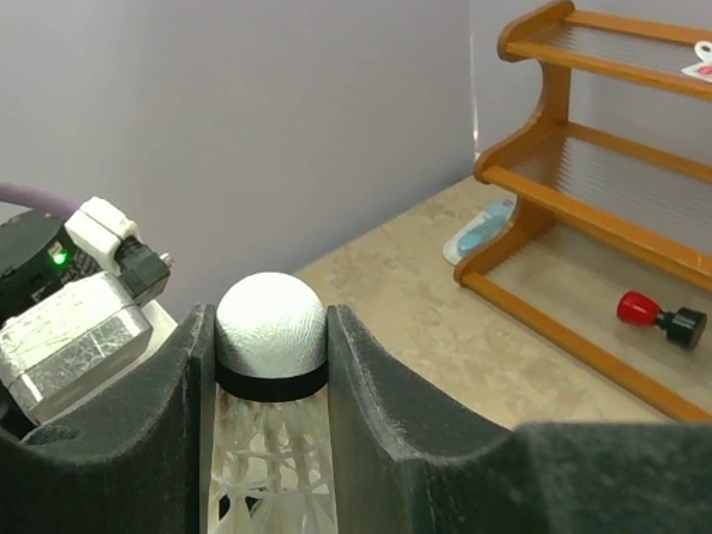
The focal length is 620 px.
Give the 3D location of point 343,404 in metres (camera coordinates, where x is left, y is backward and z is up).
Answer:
(0.002, -0.104, -0.023)

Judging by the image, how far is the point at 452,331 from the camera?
0.754 metres

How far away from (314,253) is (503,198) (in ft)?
0.950

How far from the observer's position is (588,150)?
77.4cm

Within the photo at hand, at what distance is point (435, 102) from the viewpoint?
935mm

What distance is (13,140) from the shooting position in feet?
2.031

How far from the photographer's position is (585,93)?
770 millimetres

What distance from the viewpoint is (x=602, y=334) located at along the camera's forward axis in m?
0.716

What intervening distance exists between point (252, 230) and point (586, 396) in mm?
465

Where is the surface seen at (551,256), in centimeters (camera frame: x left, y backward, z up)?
(-24.7, -82.2, 1.4)

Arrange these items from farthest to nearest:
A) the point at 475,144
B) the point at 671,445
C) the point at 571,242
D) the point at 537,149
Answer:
the point at 475,144
the point at 571,242
the point at 537,149
the point at 671,445

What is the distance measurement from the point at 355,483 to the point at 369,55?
803mm

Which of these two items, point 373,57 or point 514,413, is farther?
point 373,57

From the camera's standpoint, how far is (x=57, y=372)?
167mm

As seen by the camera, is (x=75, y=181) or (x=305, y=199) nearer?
(x=75, y=181)

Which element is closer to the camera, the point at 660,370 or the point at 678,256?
the point at 678,256

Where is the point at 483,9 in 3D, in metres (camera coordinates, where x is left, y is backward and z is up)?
(-0.173, -0.863, 0.356)

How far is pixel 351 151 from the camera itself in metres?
0.890

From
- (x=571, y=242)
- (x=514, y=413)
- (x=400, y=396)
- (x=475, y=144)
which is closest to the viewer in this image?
(x=400, y=396)

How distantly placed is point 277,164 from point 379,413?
2.519ft

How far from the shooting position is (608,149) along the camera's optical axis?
73.8 centimetres

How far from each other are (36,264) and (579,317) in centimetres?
63.8

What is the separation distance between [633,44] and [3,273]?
1.997 feet
